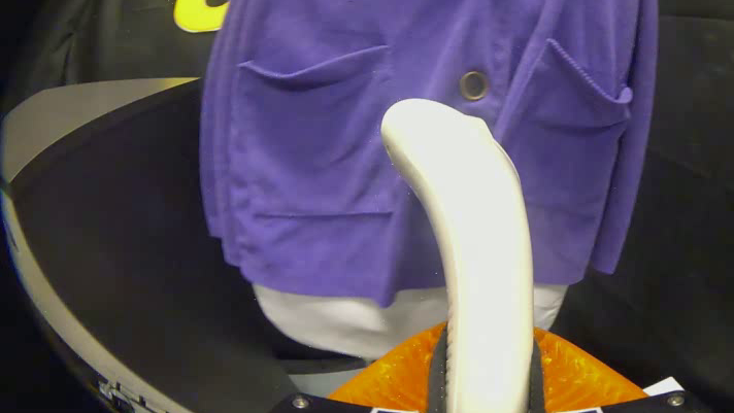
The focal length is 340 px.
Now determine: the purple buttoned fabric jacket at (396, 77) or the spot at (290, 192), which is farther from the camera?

The spot at (290, 192).

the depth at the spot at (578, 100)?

About 0.196 m.

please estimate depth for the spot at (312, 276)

About 0.310 m.

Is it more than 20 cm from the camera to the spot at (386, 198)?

Yes.

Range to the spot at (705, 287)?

About 0.366 m.

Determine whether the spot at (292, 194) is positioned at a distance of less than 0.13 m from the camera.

No.

